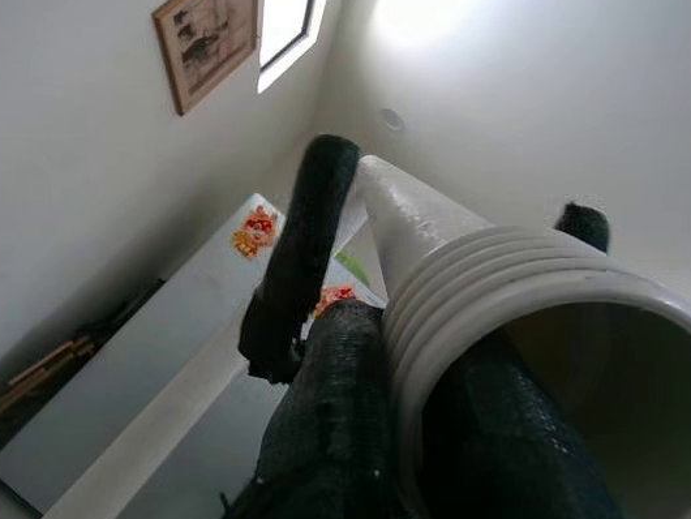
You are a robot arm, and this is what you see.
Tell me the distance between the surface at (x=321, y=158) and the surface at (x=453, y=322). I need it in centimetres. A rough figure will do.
8 centimetres

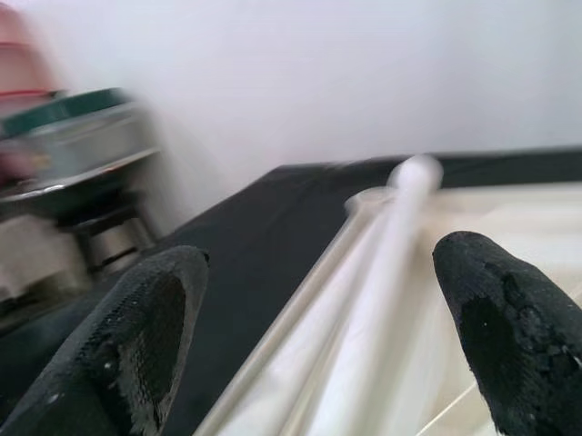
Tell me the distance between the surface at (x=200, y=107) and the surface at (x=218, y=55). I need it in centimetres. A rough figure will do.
12 centimetres

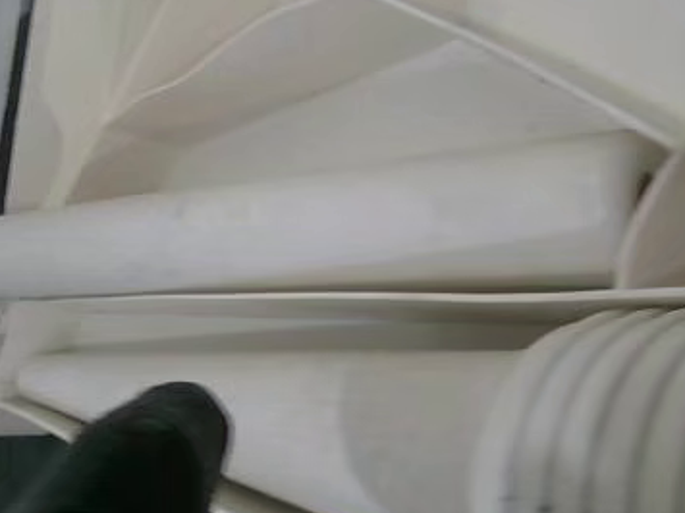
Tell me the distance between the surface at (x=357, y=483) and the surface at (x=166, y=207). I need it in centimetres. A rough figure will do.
9 centimetres

